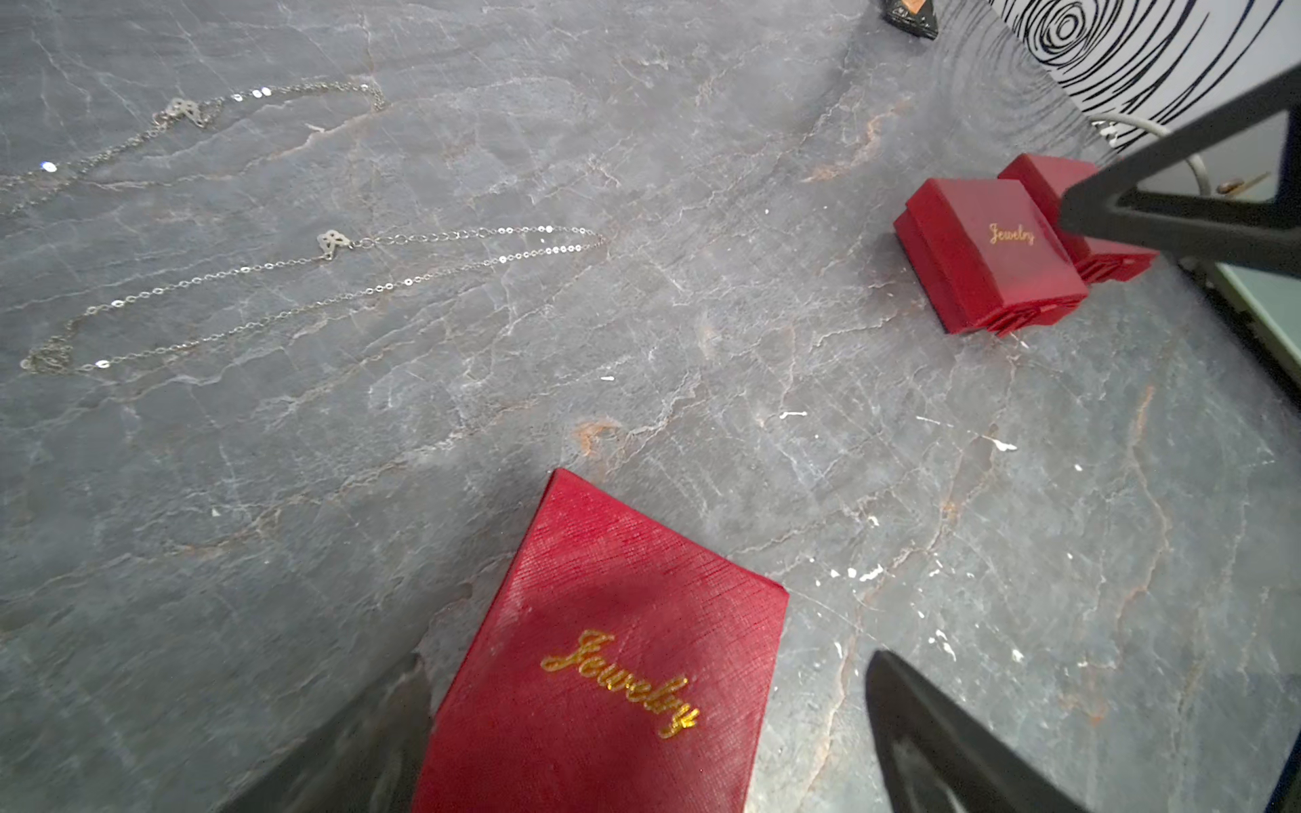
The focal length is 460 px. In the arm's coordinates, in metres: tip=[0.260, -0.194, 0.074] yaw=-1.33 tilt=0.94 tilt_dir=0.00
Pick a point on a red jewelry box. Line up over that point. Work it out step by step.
Red jewelry box: at (607, 698)
Going straight down, the gripper lands at: (607, 660)
Gap right in the picture: about 0.000 m
Gap up in the picture: about -0.008 m
Picture right, in the arm's axes = (cos(yaw), sin(yaw)) = (cos(-1.33), sin(-1.33)) = (0.238, -0.971)
Picture up, in the arm's axes = (-sin(yaw), cos(yaw)) = (0.971, 0.238)
Move = gap right * picture right + gap up * picture up = 0.000 * (0.238, -0.971) + (-0.008) * (0.971, 0.238) = (-0.008, -0.002) m
New position = tip + move = (0.260, -0.194) + (-0.008, -0.002) = (0.252, -0.196) m
Distance to move = sqrt((-0.008)^2 + (-0.002)^2) = 0.008 m
Lined up before the move (within 0.02 m)? 0.008 < 0.02, so yes
